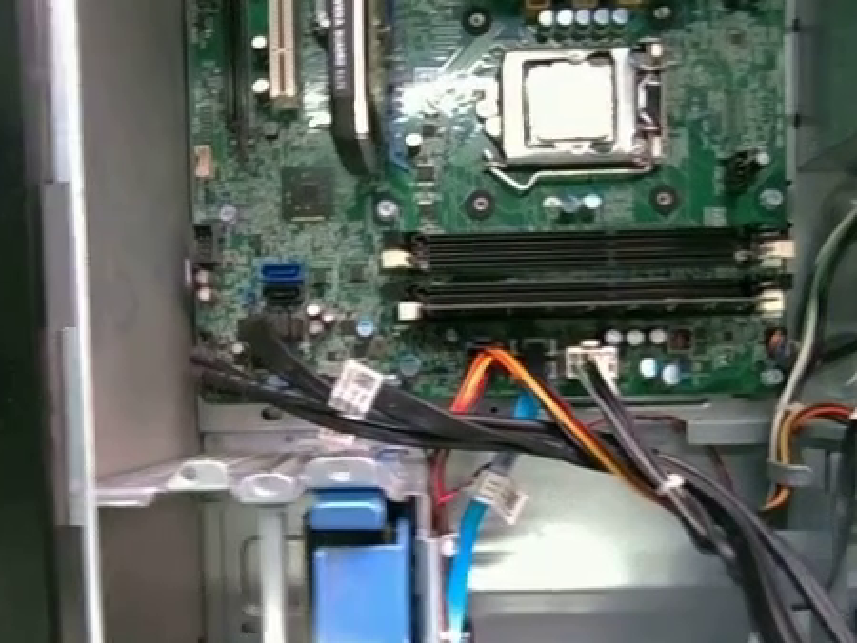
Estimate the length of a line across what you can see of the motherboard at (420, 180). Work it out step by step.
Real size ≈ 24.3 cm
Opposite edges: (193, 180), (787, 180)
Size in the image = 787 - 193 = 594 px
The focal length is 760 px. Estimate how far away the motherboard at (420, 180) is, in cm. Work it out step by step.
Distance = focal length · real size / size in the image = 760 · 24.3 / 594 = 31.1 cm
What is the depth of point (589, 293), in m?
0.297
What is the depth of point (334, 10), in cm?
24.1
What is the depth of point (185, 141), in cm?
31.1
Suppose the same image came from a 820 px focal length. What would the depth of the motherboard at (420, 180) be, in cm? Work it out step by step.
Distance = focal length · real size / size in the image = 820 · 24.3 / 594 = 33.5 cm
